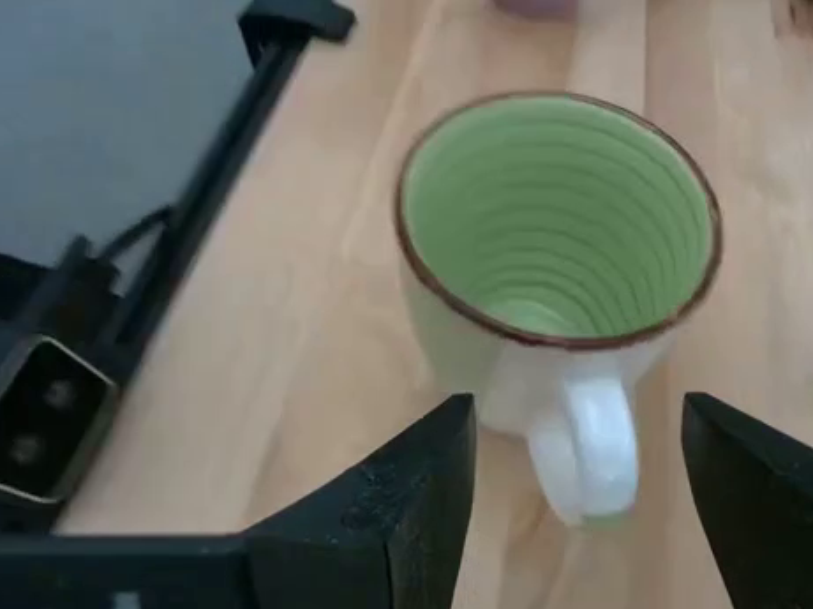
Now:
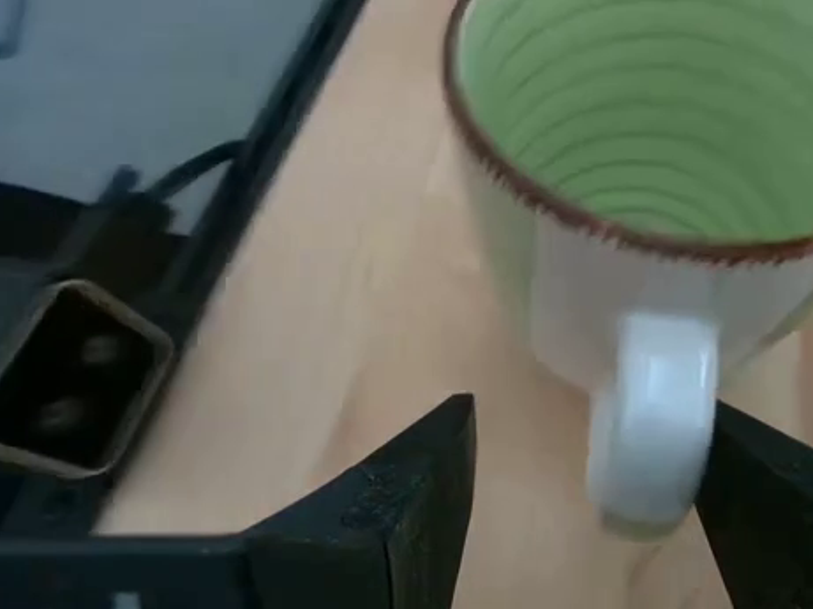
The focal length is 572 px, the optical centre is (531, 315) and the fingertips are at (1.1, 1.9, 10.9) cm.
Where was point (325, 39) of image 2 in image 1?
[246, 121]
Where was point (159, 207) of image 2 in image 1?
[107, 268]
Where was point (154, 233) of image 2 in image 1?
[101, 291]
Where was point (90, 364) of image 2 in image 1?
[51, 404]
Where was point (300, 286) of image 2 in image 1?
[231, 334]
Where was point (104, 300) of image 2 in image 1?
[66, 351]
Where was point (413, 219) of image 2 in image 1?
[331, 277]
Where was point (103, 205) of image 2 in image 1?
[62, 270]
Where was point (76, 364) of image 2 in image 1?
[39, 404]
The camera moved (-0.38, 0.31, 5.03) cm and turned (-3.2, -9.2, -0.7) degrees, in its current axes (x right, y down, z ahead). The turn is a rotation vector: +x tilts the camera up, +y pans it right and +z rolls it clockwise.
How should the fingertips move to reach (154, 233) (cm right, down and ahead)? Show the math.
In image 1: (101, 291)
Lens distortion: small
With the camera's turn undone = (101, 291) rotated by (3.2, 9.2, 0.7) degrees = (229, 258)
Disparity in x = 229 - 154 = 75 px
Pixels from centre = 229 - 531 = -302 px
Depth = (focal length * move right - pixels from centre * move ahead) / disparity = (572 * (-0.38) - (-302) * 5.03) / 75 = (-217.36 - (-1519.06)) / 75 = 1301.7 / 75 = 17.4 cm
Right of the camera = (x - centre x) * depth / focal length = (154 - 531) * 17.4 / 572 = -11.5 cm
Down from the camera = (y - centre y) * depth / focal length = (233 - 315) * 17.4 / 572 = -2.5 cm
From the fingertips = (right, down, depth) - fingertips = (-11.5, -2.5, 17.4) - (1.1, 1.9, 10.9) = (-12.6, -4.4, 6.5) cm
Between the fingers? no
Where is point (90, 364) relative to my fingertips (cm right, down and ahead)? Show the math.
In image 1: (51, 404)
Lens distortion: small
With the camera's turn undone = (51, 404) rotated by (3.2, 9.2, 0.7) degrees = (192, 359)
Disparity in x = 192 - 90 = 102 px
Pixels from centre = 192 - 531 = -339 px
Depth = (focal length * move right - pixels from centre * move ahead) / disparity = (572 * (-0.38) - (-339) * 5.03) / 102 = (-217.36 - (-1705.17)) / 102 = 1487.81 / 102 = 14.6 cm
Right of the camera ≈ -11.4 cm
Down from the camera ≈ 1.3 cm
From the fingertips = (right, down, depth) - fingertips = (-11.4, 1.3, 14.6) - (1.1, 1.9, 10.9) = (-12.5, -0.6, 3.7) cm
Between the fingers? no
